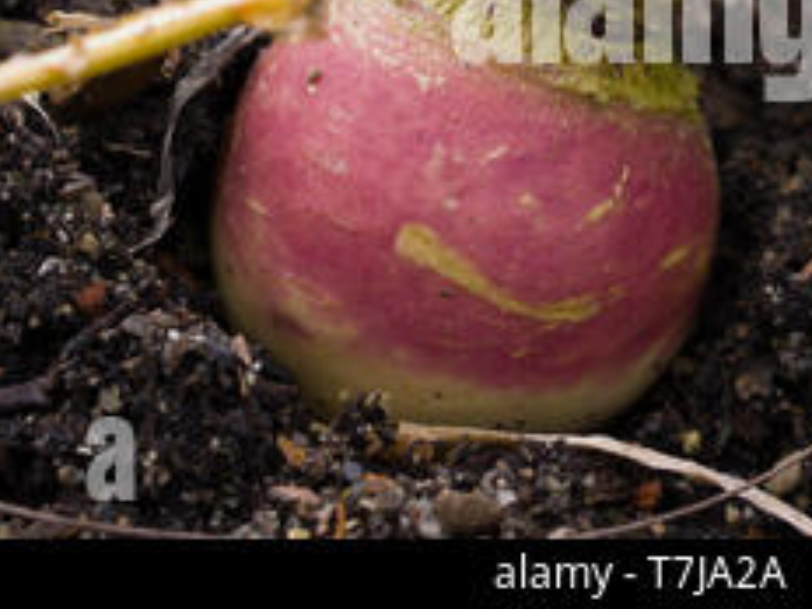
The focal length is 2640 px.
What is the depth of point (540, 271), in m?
0.399
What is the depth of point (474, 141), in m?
0.395
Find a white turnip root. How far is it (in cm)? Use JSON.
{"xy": [460, 218], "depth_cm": 39.5}
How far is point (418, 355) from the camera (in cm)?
40.2
